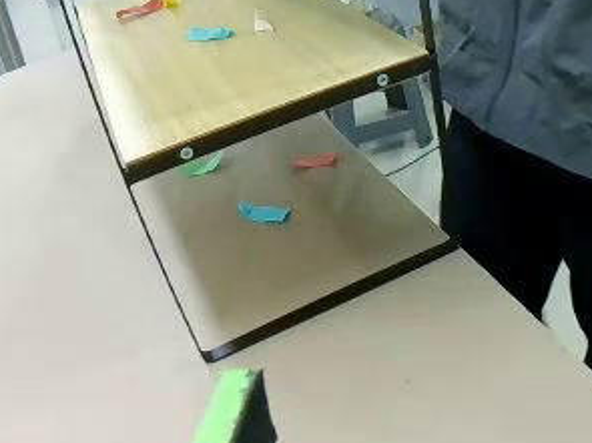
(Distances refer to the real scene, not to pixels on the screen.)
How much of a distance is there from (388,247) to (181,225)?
7.78 inches

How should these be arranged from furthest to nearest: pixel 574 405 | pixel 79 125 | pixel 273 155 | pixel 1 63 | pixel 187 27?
pixel 1 63 → pixel 79 125 → pixel 273 155 → pixel 187 27 → pixel 574 405

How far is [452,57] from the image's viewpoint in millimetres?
705

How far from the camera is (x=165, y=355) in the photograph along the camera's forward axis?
20.29 inches

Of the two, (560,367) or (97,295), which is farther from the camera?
(97,295)

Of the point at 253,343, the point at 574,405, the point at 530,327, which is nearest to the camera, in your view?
the point at 574,405

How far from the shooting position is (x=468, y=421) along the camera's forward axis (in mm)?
409

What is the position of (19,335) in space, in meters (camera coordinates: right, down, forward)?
(-0.232, 0.096, 0.569)

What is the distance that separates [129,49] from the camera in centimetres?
57.4

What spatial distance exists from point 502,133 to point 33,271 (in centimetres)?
45.6

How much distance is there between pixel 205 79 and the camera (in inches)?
19.02

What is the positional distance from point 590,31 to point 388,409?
12.95 inches

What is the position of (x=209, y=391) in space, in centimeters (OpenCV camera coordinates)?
(-6.0, 11.4, 47.7)

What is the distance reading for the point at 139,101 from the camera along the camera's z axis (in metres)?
0.477

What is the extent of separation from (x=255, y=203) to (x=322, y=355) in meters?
0.208

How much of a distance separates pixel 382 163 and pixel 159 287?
180.6 cm

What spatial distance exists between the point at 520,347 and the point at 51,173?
56.3cm

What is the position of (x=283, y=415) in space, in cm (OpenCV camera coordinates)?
(-1.0, 12.2, 44.6)

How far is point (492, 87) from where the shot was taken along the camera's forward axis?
654mm

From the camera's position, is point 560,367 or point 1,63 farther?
point 1,63

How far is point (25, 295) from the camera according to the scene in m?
0.614

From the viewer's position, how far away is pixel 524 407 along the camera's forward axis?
0.406 m

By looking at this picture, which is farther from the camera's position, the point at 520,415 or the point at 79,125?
the point at 79,125
